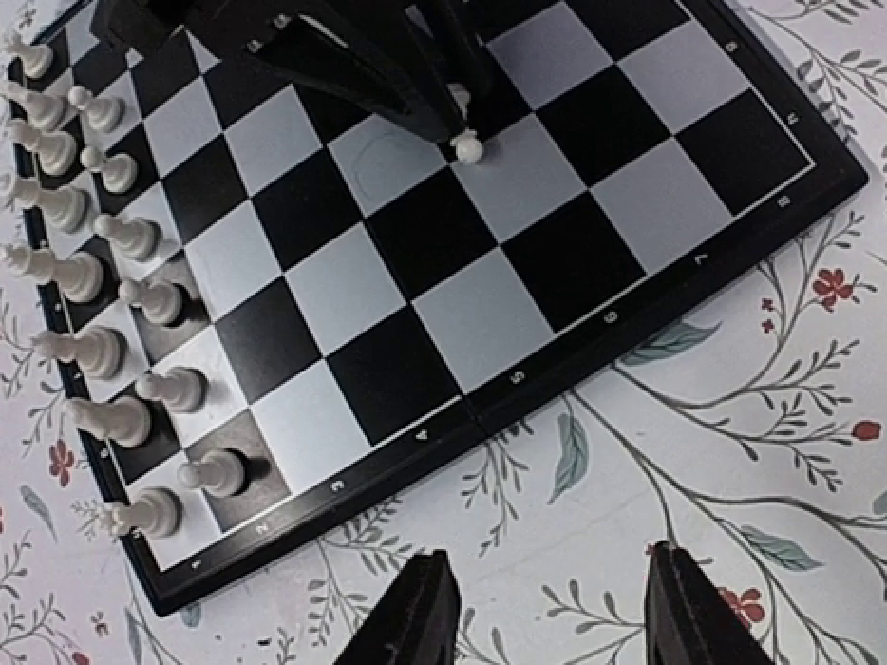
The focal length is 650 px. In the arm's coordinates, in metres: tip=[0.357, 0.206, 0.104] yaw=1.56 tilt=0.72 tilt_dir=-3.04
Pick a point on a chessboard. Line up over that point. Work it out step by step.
Chessboard: at (394, 299)
Going straight down, the gripper lands at: (579, 505)
Gap right in the picture ≈ -0.054 m
Gap up in the picture ≈ 0.063 m
Picture right, in the arm's axes = (cos(yaw), sin(yaw)) = (cos(1.56), sin(1.56)) = (0.011, 1.000)
Picture up, in the arm's axes = (-sin(yaw), cos(yaw)) = (-1.000, 0.011)
Move = gap right × picture right + gap up × picture up = -0.054 × (0.011, 1.000) + 0.063 × (-1.000, 0.011) = (-0.064, -0.053) m
Target = tip + move = (0.357, 0.206) + (-0.064, -0.053) = (0.293, 0.153) m
Length of the move = √((-0.064)² + (-0.053)²) = 0.083 m
Lined up already (within 0.02 m)? 0.083 ≥ 0.02, so no
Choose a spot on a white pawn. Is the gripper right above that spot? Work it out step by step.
White pawn: at (120, 168)
Going straight down, the gripper lands at: (579, 505)
Gap right in the picture ≈ -0.168 m
Gap up in the picture ≈ 0.115 m
Picture right, in the arm's axes = (cos(yaw), sin(yaw)) = (cos(1.56), sin(1.56)) = (0.011, 1.000)
Picture up, in the arm's axes = (-sin(yaw), cos(yaw)) = (-1.000, 0.011)
Move = gap right × picture right + gap up × picture up = -0.168 × (0.011, 1.000) + 0.115 × (-1.000, 0.011) = (-0.117, -0.167) m
Target = tip + move = (0.357, 0.206) + (-0.117, -0.167) = (0.240, 0.039) m
Length of the move = √((-0.117)² + (-0.167)²) = 0.204 m
Lined up (within 0.02 m)? 0.204 ≥ 0.02, so no
